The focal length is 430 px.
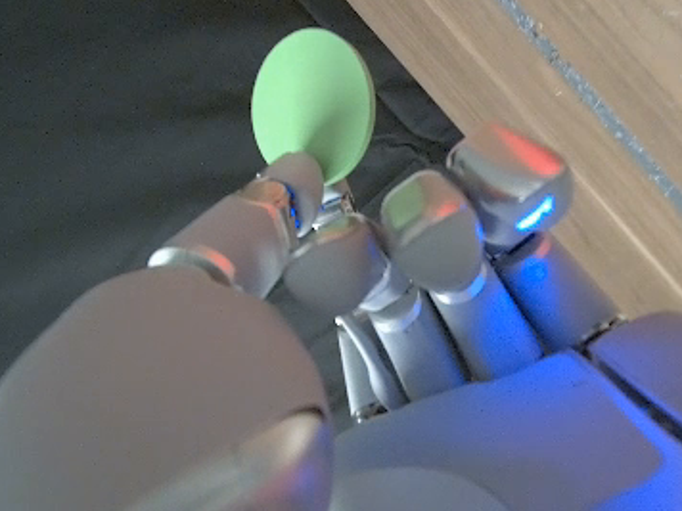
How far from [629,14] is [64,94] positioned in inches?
28.37

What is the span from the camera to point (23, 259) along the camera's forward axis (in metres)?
0.699

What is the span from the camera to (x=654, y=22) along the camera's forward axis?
0.236 meters

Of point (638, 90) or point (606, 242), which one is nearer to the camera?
point (638, 90)

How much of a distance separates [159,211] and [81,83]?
199 millimetres

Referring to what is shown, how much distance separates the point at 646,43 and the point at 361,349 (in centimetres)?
27.2

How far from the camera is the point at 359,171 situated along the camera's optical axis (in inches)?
24.94

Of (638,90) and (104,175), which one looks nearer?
(638,90)

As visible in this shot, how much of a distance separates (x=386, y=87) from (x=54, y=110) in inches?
18.88

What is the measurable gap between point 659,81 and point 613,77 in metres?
0.035

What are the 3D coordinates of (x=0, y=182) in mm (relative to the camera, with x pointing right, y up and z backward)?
(-487, 95, -698)

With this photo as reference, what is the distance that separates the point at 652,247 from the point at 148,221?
25.84 inches

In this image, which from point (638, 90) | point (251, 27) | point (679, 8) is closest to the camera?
point (679, 8)

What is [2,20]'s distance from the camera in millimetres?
692

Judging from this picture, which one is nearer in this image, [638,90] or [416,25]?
[638,90]

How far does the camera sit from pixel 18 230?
27.48 inches

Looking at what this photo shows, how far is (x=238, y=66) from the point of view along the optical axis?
2.139ft

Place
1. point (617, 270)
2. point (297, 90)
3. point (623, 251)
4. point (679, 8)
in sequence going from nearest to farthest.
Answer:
point (297, 90)
point (679, 8)
point (623, 251)
point (617, 270)

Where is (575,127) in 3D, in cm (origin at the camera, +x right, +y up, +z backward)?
(21.5, 10.8, -36.9)

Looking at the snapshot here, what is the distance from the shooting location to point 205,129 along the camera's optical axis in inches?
26.00

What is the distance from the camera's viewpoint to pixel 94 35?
677 millimetres

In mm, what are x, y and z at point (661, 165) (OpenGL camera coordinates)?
(251, 65, -306)

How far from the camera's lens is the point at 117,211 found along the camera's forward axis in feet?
2.230
